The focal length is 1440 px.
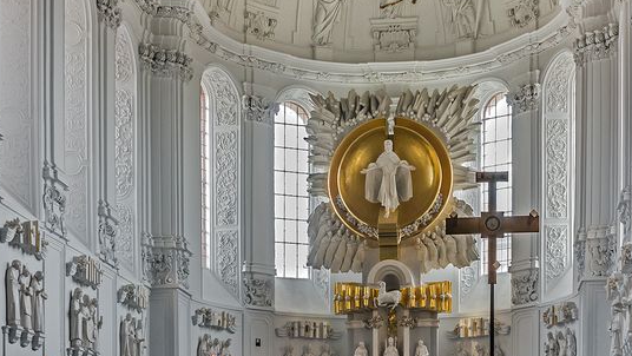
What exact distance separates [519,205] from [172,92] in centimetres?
791

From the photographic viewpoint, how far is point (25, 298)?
69.2 feet

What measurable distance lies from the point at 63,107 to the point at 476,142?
1199 cm

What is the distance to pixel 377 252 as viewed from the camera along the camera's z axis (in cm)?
3153

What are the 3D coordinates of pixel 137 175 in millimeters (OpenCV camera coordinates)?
(-3503, -57, 28231)

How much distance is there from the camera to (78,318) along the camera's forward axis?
23.8 metres

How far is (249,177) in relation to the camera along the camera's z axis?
32498mm

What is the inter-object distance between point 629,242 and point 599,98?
6160mm

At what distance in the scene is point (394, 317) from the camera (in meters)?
30.7

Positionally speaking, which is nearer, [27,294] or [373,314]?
[27,294]

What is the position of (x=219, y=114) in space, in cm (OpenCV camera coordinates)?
(-216, -142, 3242)

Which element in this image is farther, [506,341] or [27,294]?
[506,341]

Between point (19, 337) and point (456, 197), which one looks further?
point (456, 197)

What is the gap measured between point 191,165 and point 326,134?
4283 mm

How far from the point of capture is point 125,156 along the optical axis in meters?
28.2

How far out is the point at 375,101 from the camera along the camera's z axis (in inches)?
1310

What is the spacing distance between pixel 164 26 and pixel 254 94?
144 inches

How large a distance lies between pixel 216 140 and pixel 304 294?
4100mm

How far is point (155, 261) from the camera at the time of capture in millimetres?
28626

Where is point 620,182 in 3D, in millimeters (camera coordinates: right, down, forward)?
(5179, 70, 24395)

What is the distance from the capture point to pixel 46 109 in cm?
2283
